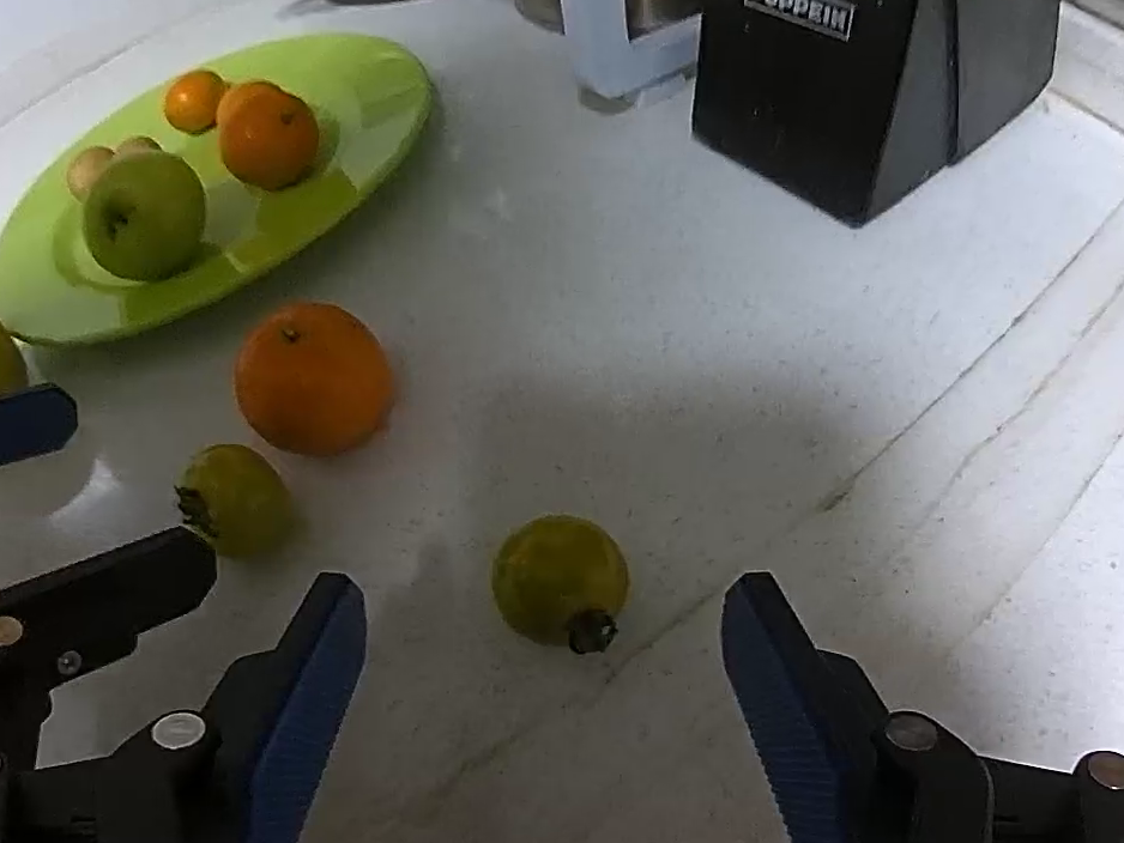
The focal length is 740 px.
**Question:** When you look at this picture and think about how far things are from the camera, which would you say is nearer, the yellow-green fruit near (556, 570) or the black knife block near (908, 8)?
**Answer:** The yellow-green fruit

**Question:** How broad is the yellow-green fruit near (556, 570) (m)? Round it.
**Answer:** 0.03 m

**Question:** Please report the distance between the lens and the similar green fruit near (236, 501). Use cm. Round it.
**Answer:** 17 cm

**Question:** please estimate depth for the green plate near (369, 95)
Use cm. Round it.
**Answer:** 31 cm

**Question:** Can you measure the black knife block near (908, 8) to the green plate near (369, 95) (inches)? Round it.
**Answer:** 9 in

